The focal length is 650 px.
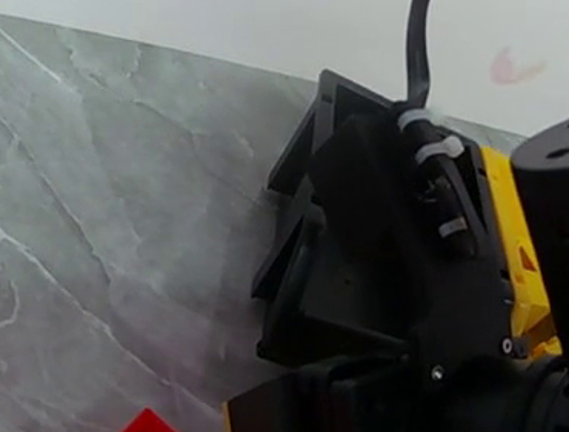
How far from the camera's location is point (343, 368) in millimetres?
200

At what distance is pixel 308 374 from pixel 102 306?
0.14 m

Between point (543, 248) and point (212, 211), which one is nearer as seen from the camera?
point (543, 248)

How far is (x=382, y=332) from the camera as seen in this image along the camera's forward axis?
33.0 cm

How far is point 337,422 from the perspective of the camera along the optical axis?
0.609ft

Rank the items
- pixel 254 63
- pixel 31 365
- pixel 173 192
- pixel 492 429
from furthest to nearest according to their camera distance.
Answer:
pixel 254 63 → pixel 173 192 → pixel 31 365 → pixel 492 429

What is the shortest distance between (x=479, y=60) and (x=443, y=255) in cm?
41.4

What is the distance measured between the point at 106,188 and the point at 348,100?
156 millimetres

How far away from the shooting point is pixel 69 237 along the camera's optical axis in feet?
1.07

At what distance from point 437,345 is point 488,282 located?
3.3cm

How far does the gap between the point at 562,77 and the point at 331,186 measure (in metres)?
0.49

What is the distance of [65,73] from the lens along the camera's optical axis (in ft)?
1.34

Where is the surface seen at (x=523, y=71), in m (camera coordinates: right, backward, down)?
(0.231, -0.591, -0.141)

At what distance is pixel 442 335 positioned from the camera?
19.8 centimetres

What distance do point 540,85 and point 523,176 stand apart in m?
0.54

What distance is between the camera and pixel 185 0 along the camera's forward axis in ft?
1.49

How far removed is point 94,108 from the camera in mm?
399

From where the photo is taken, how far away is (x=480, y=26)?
53.6 cm

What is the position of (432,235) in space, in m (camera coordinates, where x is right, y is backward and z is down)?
(0.047, -0.205, 0.007)

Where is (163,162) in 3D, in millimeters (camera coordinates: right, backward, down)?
(-75, -396, -32)

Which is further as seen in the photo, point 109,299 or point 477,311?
point 109,299

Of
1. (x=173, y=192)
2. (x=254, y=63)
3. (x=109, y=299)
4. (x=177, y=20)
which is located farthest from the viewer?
(x=254, y=63)

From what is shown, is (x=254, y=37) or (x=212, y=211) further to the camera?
(x=254, y=37)
